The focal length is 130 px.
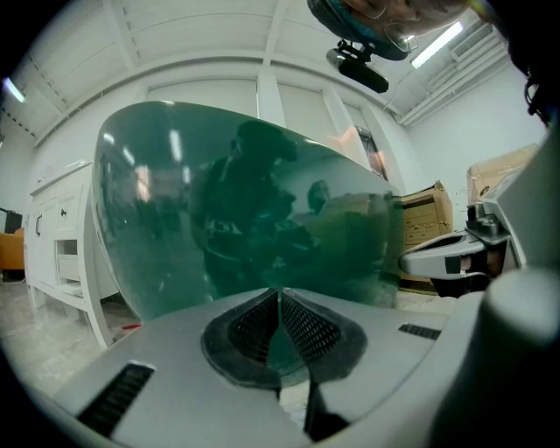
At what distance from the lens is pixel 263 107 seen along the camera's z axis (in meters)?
1.241

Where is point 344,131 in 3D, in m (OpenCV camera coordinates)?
(0.853, -1.233, 1.451)

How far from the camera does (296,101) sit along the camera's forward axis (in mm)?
1440

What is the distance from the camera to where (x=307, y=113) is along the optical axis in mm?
1454

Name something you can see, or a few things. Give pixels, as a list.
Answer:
- tub (246, 211)

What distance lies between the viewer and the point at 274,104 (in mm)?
1159

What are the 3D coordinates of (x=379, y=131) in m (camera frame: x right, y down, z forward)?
(1.727, -1.616, 1.706)

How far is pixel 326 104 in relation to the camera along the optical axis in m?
1.512

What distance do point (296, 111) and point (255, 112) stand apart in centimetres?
53.8

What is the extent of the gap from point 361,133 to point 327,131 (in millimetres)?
865

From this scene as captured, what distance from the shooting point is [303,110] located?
4.730ft

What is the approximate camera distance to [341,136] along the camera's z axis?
1495 millimetres

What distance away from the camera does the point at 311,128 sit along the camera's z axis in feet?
4.655
